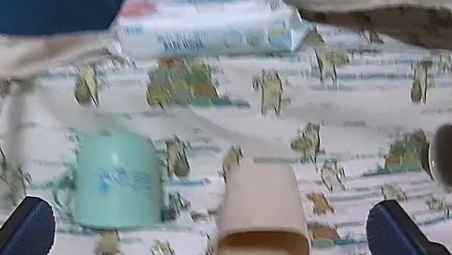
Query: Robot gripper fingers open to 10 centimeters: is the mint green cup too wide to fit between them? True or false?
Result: false
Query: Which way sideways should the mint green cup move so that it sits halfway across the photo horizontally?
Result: right
